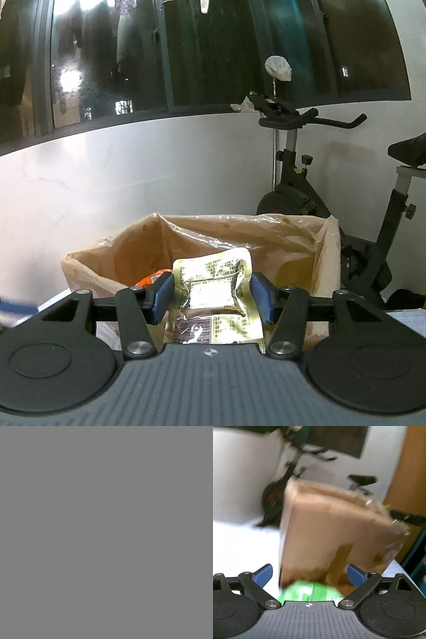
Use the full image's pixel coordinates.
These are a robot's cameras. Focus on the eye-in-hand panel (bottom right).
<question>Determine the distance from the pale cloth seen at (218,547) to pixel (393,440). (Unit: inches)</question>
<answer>Around 63 in</answer>
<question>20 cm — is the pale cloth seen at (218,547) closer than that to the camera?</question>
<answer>No</answer>
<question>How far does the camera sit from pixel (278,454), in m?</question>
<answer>Around 1.19 m</answer>
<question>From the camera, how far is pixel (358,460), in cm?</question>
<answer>Around 109 cm</answer>
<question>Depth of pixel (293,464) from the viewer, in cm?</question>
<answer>Around 102 cm</answer>
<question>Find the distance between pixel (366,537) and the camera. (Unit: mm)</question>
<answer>Around 235 mm</answer>
